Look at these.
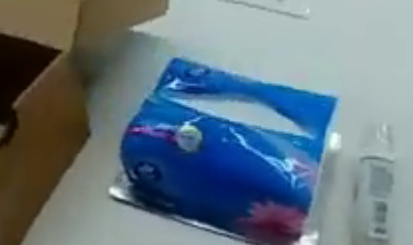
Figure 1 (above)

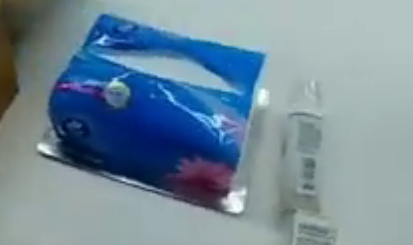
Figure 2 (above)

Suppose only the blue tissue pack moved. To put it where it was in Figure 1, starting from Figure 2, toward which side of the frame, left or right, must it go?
right
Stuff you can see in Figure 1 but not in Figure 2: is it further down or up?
up
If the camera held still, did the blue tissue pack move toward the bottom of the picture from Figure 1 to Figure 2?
no
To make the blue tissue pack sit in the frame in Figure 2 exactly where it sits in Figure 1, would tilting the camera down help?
no
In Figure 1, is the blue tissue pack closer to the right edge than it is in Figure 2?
yes
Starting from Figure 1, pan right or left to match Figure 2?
right
